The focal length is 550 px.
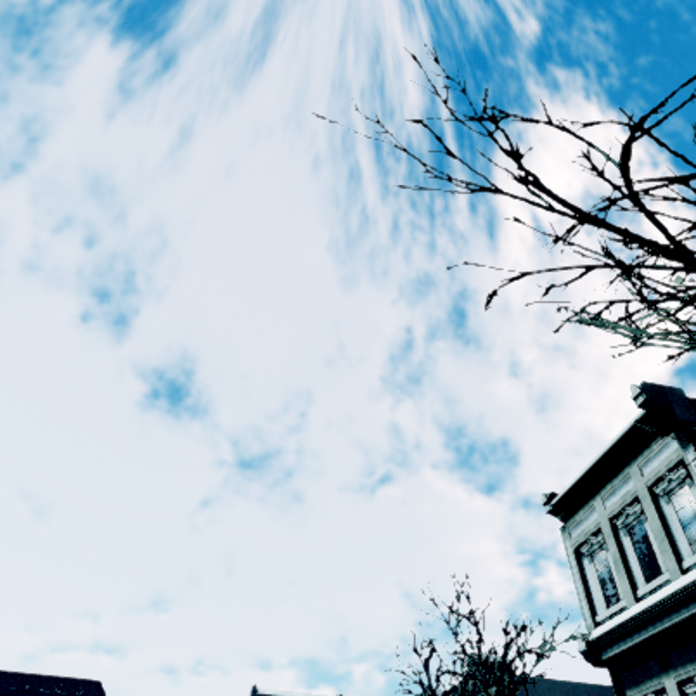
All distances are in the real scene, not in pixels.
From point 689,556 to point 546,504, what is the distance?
502 centimetres

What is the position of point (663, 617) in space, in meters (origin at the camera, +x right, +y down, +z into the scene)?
(6.70, 5.80, 11.86)

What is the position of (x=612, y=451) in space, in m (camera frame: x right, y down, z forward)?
(6.69, 2.71, 14.39)

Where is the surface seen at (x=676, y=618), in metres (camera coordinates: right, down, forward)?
(6.77, 5.68, 11.54)

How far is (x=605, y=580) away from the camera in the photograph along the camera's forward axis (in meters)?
14.3

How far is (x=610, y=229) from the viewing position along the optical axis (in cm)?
429

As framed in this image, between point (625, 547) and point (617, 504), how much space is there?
104 cm

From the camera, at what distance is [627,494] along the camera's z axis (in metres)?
13.8

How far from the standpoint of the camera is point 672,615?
1164 centimetres

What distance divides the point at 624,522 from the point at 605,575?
1.60 meters

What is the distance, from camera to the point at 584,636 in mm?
13786

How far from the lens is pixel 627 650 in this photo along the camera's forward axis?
1271 centimetres

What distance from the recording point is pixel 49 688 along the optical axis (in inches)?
1014

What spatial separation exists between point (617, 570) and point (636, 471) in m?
2.47

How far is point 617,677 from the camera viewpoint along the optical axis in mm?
13277

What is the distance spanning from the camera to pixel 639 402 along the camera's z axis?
13.1 m
